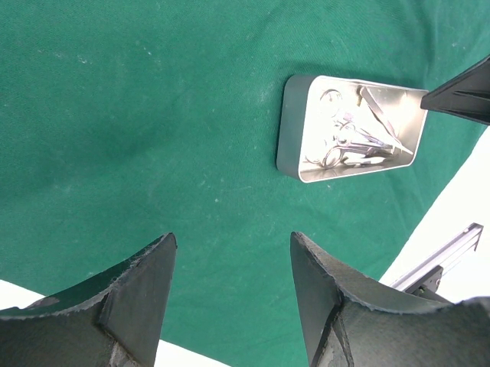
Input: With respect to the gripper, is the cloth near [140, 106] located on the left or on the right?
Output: left
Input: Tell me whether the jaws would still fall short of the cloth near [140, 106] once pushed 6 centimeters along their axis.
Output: Yep
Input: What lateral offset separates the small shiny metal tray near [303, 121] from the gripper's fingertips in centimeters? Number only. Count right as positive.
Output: 5.1
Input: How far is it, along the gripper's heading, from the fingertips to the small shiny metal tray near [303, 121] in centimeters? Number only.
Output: 11.3
